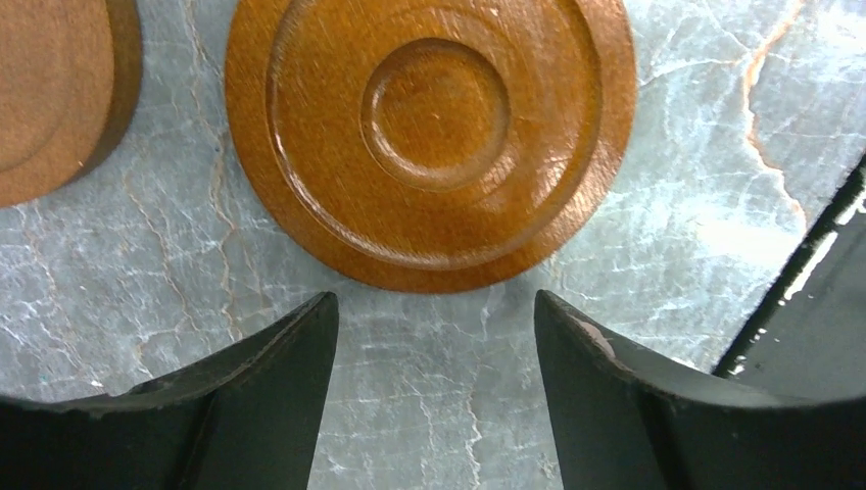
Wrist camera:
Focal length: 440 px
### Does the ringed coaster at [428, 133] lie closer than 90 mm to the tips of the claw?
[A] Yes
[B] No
[A]

